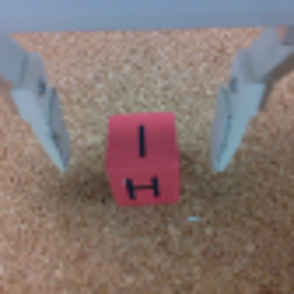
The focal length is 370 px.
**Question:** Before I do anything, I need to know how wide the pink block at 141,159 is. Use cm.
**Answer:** 3.3 centimeters wide.

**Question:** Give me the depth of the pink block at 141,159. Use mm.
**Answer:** Looks like 171 millimeters.

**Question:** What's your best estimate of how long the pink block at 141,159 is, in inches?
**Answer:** Somewhere around 1.8 inches.

